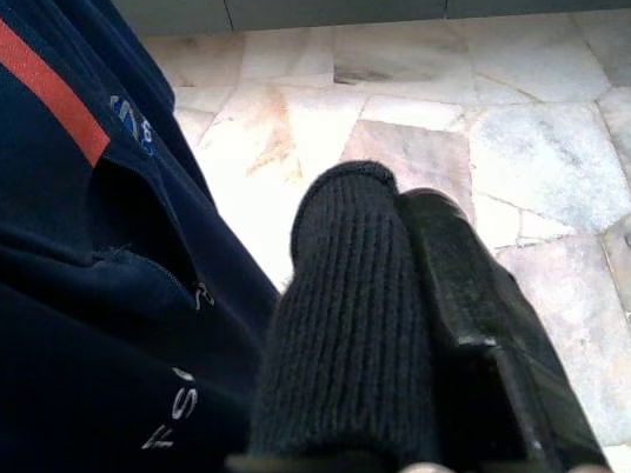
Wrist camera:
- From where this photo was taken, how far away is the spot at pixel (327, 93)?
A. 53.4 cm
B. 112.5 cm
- B.
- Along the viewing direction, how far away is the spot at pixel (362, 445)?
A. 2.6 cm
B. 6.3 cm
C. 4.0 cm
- B.
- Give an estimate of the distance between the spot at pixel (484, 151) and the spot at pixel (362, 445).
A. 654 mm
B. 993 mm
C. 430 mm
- B.
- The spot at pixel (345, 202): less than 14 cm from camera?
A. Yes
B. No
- A.
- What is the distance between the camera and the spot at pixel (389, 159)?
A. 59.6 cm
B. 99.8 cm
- B.
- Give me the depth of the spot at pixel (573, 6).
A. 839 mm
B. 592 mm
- A.
